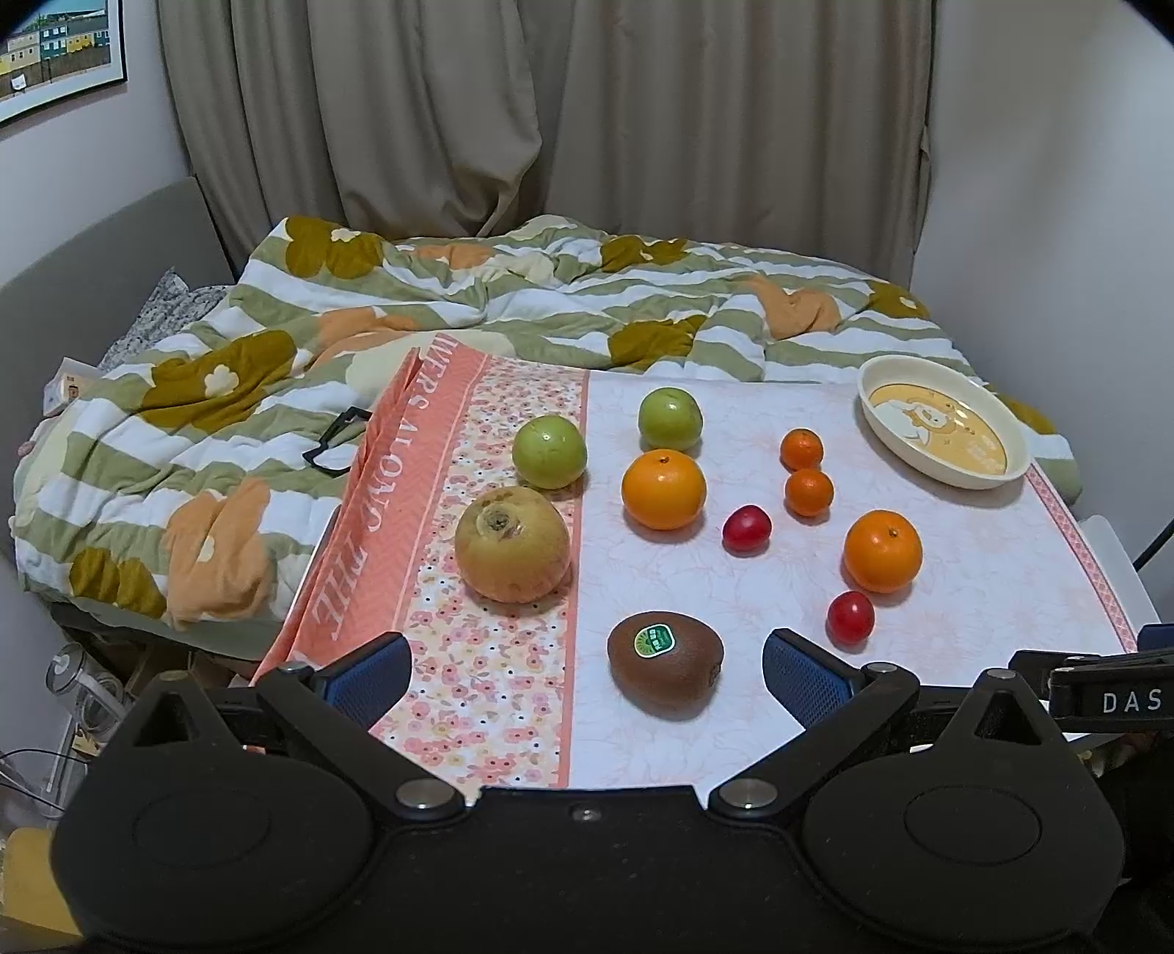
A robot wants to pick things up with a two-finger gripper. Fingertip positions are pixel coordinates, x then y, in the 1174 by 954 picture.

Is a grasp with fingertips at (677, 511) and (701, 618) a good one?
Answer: No

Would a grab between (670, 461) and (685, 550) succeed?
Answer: Yes

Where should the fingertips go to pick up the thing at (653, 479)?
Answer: [[605, 497], [719, 503]]

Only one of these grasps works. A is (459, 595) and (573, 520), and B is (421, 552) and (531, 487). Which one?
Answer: A

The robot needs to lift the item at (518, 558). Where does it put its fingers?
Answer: [[442, 564], [586, 540]]

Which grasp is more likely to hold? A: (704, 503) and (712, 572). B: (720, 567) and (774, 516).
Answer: B

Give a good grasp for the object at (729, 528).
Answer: [[734, 503], [747, 572]]

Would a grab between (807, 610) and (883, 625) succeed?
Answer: Yes

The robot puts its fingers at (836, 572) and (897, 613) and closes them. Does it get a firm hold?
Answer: No

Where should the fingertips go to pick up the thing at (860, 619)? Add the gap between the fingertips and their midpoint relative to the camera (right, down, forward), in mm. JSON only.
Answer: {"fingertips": [[813, 605], [879, 648]], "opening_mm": 53, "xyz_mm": [165, 73, 316]}

